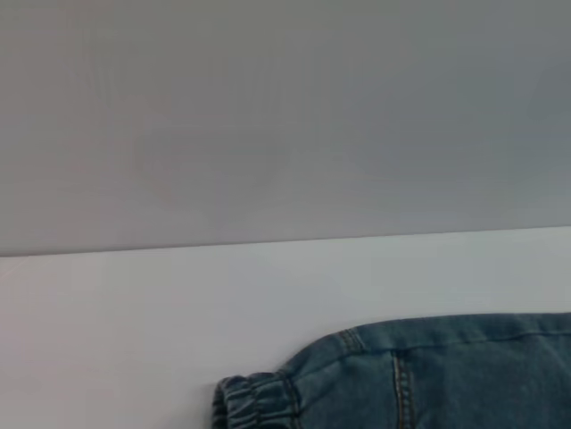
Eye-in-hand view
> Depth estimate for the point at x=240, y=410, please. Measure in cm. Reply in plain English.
About 34.2 cm from the camera.
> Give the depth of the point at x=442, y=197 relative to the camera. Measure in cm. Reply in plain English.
The camera is 43.6 cm from the point at x=442, y=197.
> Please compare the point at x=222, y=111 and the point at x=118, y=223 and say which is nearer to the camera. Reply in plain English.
The point at x=222, y=111, it seems.
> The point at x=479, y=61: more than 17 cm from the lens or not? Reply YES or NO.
YES
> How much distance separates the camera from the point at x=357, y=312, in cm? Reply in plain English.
Estimated at 40.4 cm.
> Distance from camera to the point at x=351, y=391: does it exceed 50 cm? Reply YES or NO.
NO
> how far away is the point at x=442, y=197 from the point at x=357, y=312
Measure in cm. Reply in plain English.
Best guess: 11.7 cm.
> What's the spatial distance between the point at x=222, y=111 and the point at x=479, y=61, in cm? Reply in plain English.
About 16.3 cm, straight-line.
